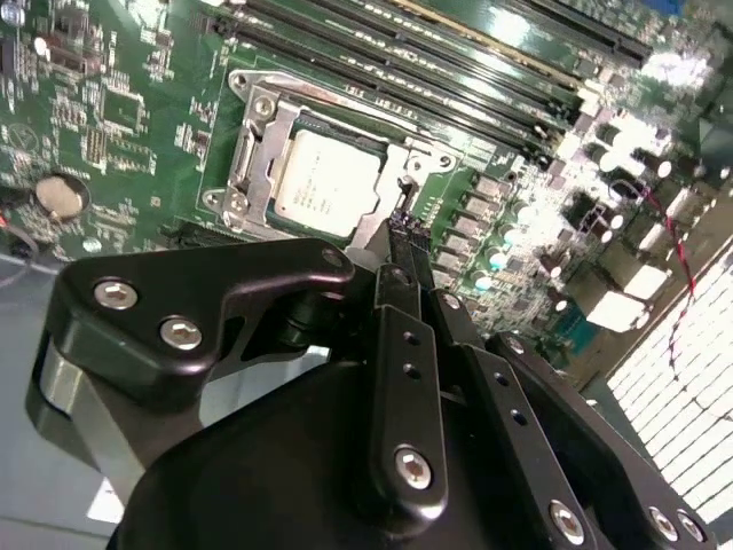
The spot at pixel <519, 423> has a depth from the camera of 0.087 metres.
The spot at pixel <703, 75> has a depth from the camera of 0.186 metres.
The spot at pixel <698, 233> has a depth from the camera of 0.200 metres.
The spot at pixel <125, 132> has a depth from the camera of 0.198 metres.
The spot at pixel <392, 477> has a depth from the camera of 0.060 metres.
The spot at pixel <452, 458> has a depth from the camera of 0.078 metres.
